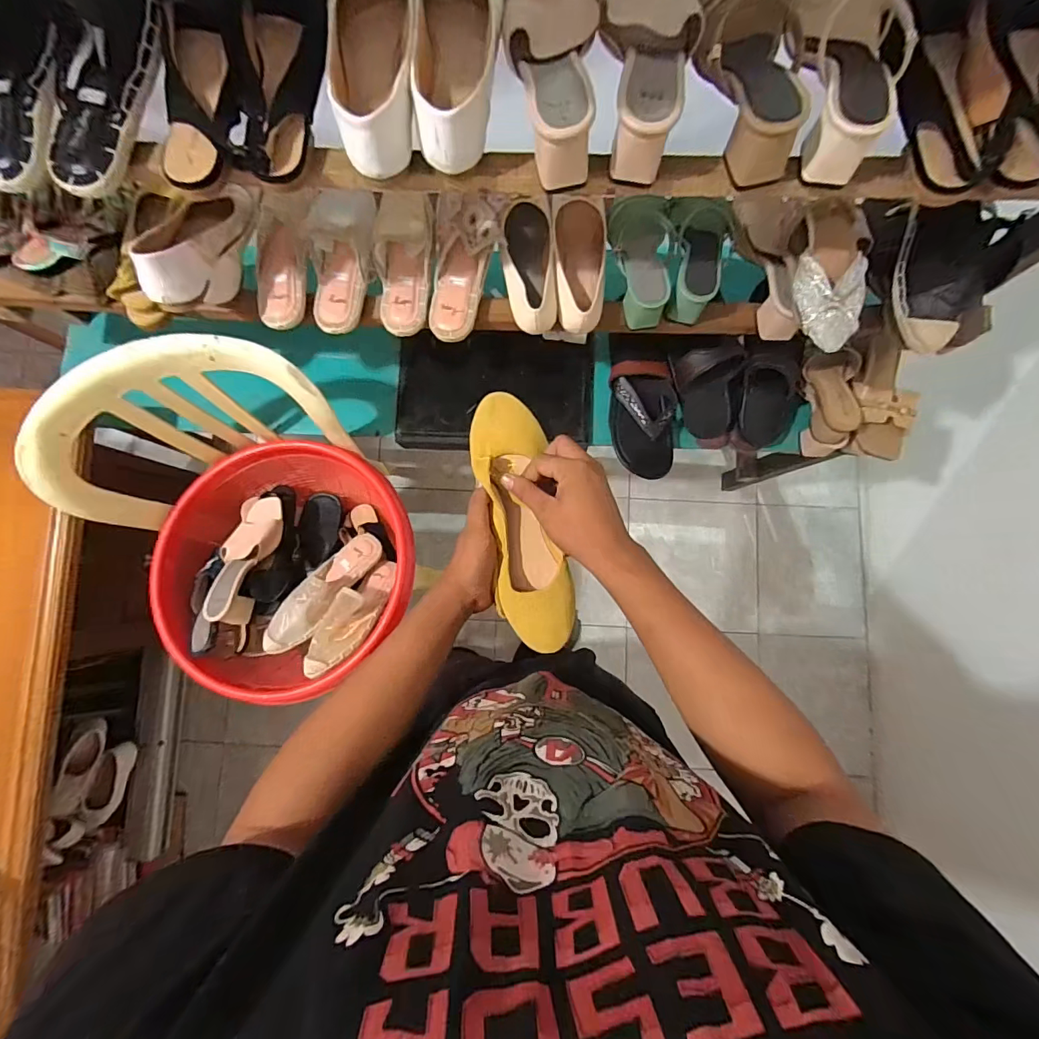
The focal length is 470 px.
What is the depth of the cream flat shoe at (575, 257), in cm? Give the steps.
Opposite edges: (577, 194), (582, 337)
Physical span parallel to the image plane ~ 20.2 cm
Apparent span = sqrt((582 - 577)**2 + (337 - 194)**2) = 143 px
Distance from the camera = focal length * physical span / apparent span = 470 * 20.2 / 143 = 66.4 cm
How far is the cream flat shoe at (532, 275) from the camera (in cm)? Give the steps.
Opposite edges: (522, 199), (534, 335)
Physical span parallel to the image plane ~ 19.4 cm
Apparent span = sqrt((534 - 522)**2 + (335 - 199)**2) = 137 px
Distance from the camera = focal length * physical span / apparent span = 470 * 19.4 / 137 = 66.6 cm
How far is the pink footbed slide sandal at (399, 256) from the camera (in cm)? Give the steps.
Opposite edges: (403, 191), (403, 337)
Physical span parallel to the image plane ~ 20.7 cm
Apparent span = 337 - 191 = 146 px
Distance from the camera = focal length * physical span / apparent span = 470 * 20.7 / 146 = 66.6 cm
